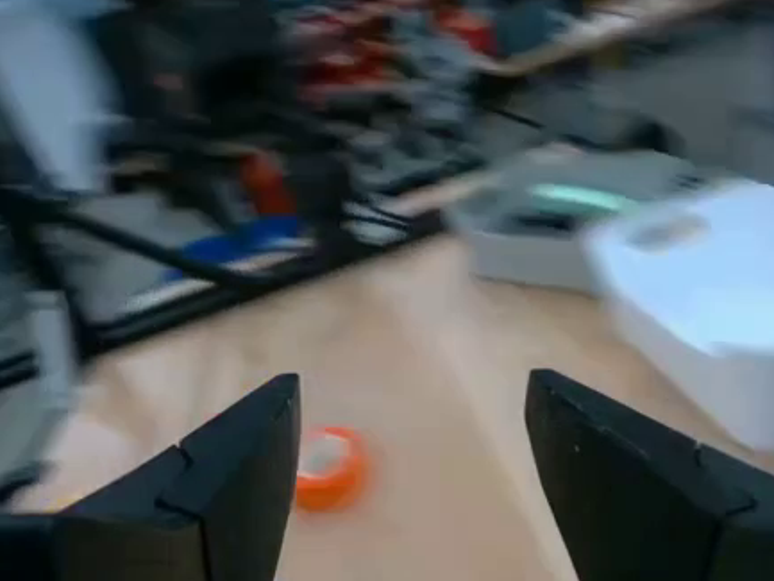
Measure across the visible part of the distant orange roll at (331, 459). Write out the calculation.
True size ≈ 5.9 cm
Edges: (331, 428), (331, 508)
Apparent size = 508 - 428 = 80 px
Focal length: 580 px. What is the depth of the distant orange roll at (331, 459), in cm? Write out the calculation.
Distance = focal length * true size / apparent size = 580 * 5.9 / 80 = 42.8 cm
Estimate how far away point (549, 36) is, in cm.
217.1
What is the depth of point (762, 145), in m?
2.722
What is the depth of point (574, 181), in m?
0.618
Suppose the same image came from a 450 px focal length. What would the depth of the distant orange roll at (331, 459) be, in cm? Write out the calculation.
Distance = focal length * true size / apparent size = 450 * 5.9 / 80 = 33.2 cm
